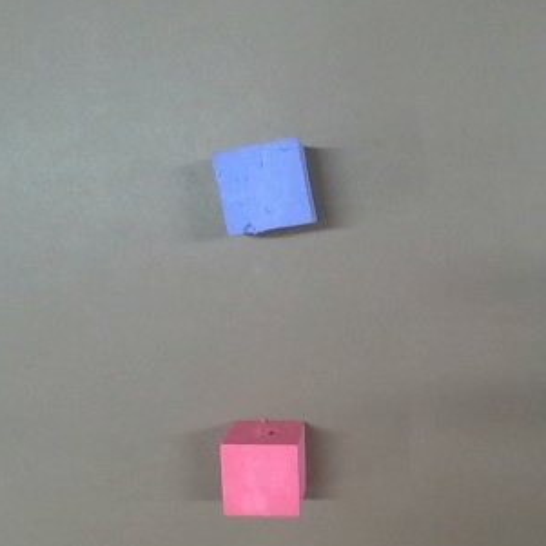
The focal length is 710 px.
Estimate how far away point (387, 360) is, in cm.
57.9
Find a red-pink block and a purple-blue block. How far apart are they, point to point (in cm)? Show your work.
Red-pink block: at (263, 452), depth ≈ 53.8 cm
Purple-blue block: at (263, 178), depth ≈ 49.0 cm
Difference in the image plane ≈ 19.6 cm
Depth difference = 53.8 − 49.0 = 4.8 cm
Total distance = √(difference in the image plane² + depth difference²) = √(19.6² + 4.8²) = 20.2 cm
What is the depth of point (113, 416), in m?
0.59
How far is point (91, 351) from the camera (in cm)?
58.1
